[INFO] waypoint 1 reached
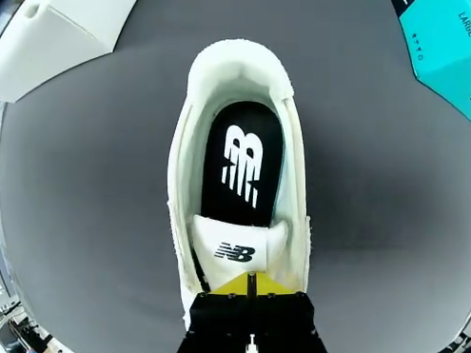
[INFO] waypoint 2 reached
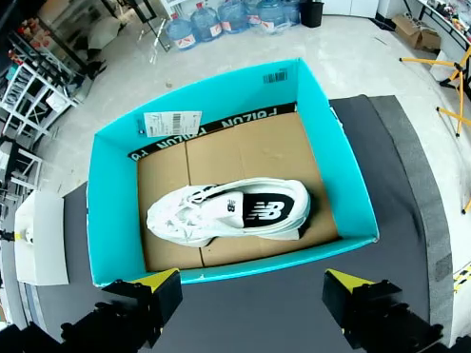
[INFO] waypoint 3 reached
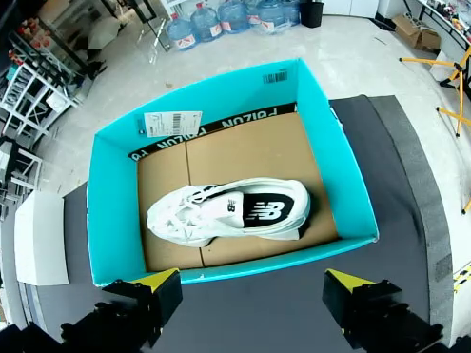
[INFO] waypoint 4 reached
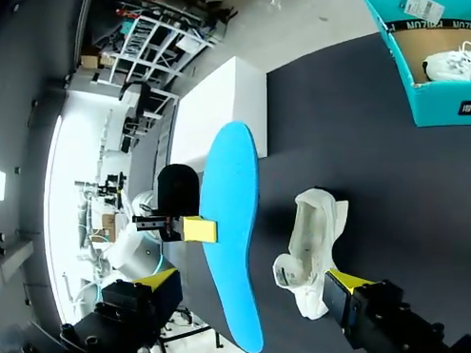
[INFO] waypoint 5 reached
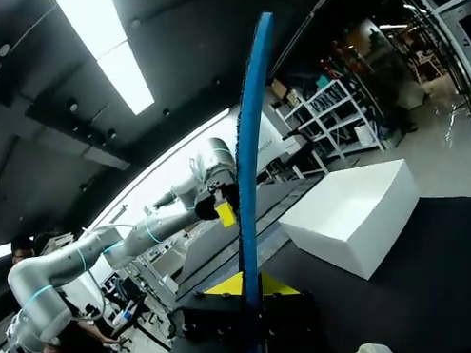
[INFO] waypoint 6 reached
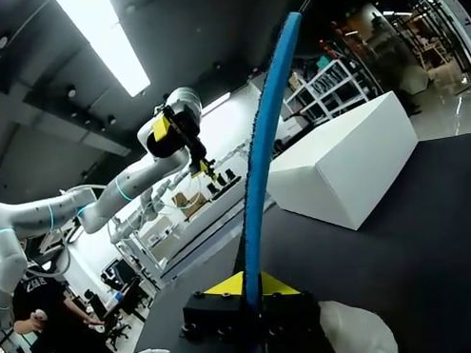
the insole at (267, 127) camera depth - 2.9 in
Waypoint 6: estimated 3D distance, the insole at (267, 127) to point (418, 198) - 12.5 in
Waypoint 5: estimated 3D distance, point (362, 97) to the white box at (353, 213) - 122.6 in
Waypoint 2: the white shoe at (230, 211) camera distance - 10.8 in
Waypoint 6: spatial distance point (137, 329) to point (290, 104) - 237.6 in
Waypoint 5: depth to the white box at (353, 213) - 15.3 in
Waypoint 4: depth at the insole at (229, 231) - 7.0 in
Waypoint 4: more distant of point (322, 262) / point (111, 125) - Point (111, 125)
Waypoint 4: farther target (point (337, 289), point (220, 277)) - Point (220, 277)
